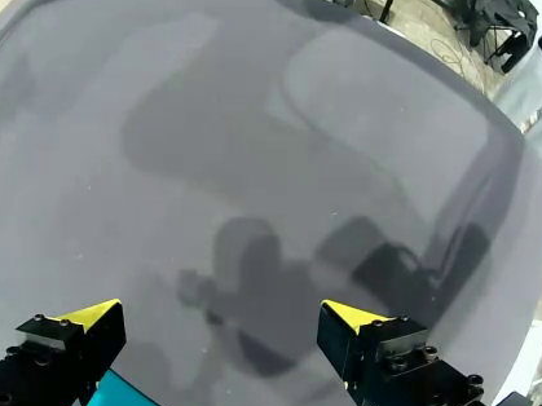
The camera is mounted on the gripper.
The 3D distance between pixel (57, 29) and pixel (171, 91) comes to 390 mm.
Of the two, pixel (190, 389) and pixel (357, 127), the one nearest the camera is pixel (190, 389).
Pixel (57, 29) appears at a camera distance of 362 mm.
